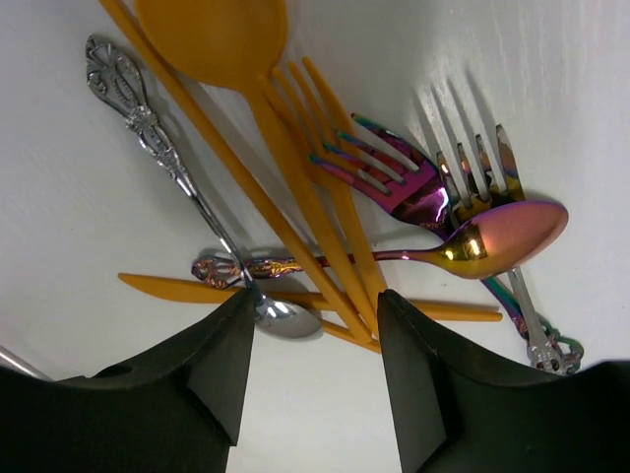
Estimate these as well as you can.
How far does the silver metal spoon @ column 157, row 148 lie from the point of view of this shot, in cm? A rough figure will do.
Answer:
14
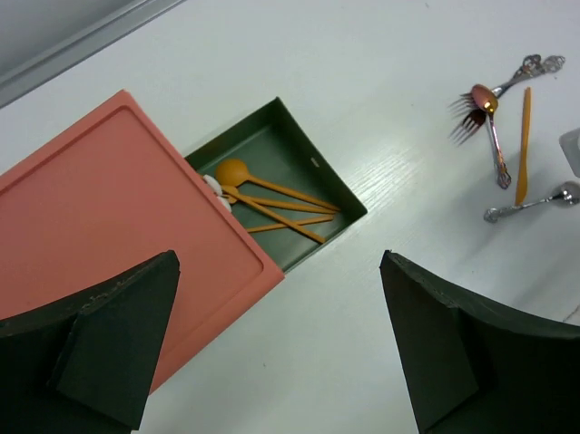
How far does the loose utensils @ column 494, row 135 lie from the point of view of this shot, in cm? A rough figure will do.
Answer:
52
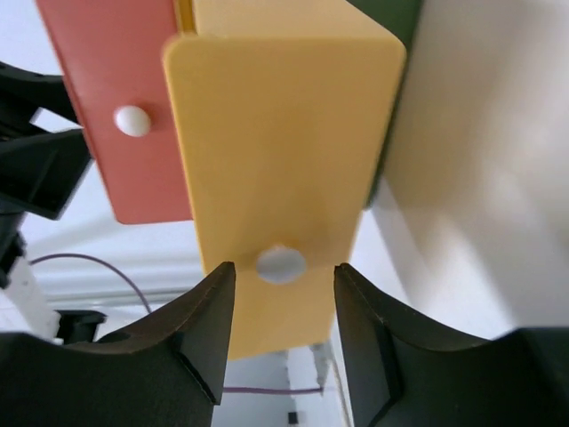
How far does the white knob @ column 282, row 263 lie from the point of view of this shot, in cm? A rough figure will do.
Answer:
14
